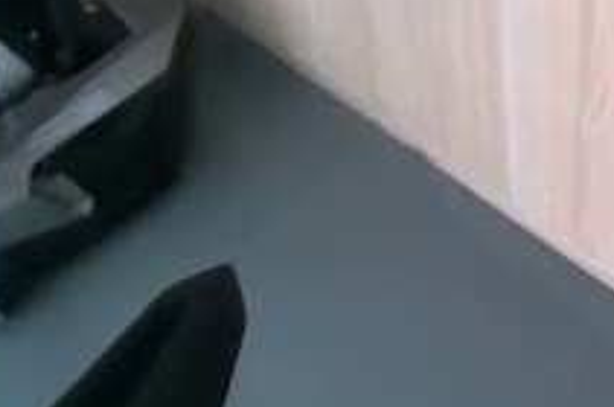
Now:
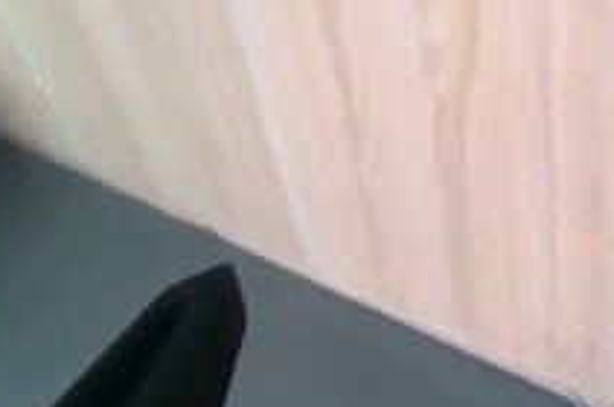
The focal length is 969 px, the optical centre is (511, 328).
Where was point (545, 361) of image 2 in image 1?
out of view
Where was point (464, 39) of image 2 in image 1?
out of view
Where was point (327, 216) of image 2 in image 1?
[538, 153]
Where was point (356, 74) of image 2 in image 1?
[599, 22]
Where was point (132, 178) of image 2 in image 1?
[366, 93]
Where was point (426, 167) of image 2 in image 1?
out of view
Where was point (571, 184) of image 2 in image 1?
out of view
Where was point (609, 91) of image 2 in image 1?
out of view
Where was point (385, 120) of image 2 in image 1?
out of view
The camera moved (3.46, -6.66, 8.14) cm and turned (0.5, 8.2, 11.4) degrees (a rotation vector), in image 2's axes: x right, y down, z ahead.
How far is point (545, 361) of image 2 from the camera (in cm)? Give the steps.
Same point in image 1: out of view, so can't triangulate
Depth by eye: about 117.5 cm
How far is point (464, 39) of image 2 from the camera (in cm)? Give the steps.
Same point in image 1: out of view, so can't triangulate
Depth by eye: about 86.6 cm
